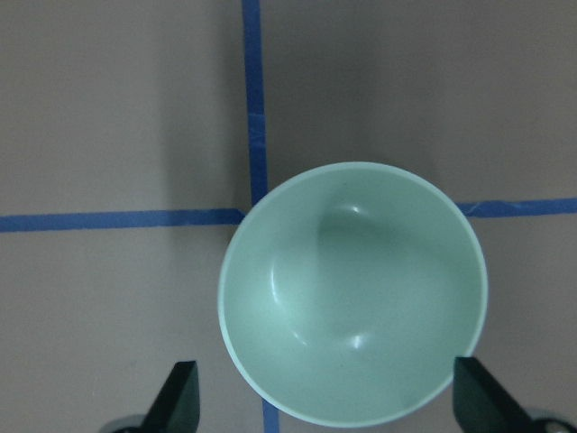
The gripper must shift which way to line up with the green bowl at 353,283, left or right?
That's right.

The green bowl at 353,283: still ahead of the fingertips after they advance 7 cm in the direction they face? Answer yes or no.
yes

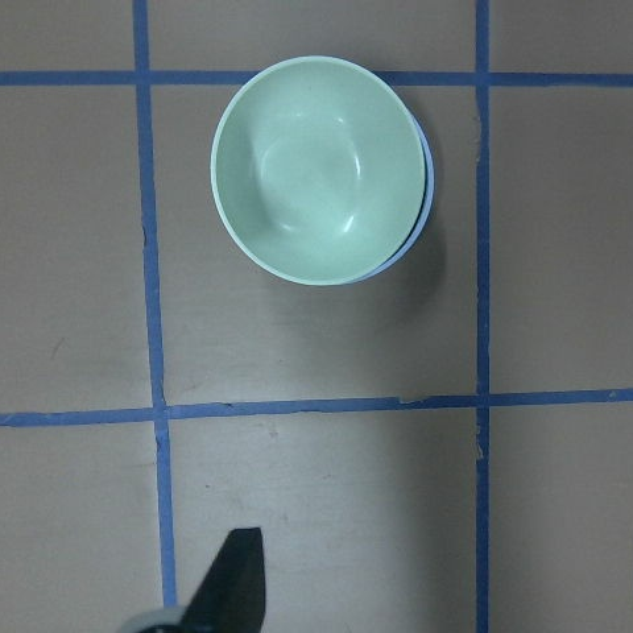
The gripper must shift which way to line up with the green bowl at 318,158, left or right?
That's left.

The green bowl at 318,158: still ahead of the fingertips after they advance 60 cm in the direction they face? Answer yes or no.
no

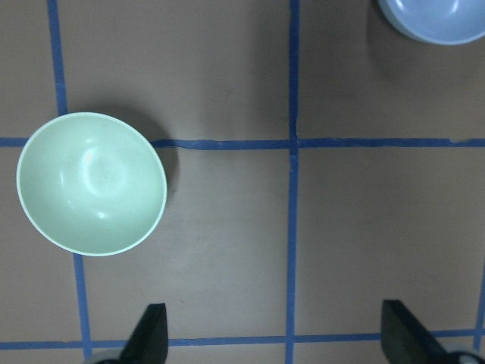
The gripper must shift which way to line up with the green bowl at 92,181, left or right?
That's left.

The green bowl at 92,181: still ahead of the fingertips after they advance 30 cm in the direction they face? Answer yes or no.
no

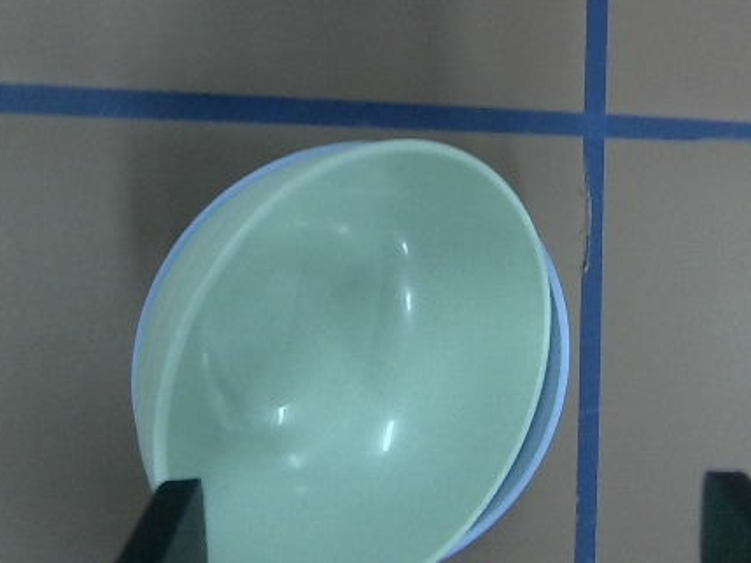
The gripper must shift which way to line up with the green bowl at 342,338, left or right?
That's left.

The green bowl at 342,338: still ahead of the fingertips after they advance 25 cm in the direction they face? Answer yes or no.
no

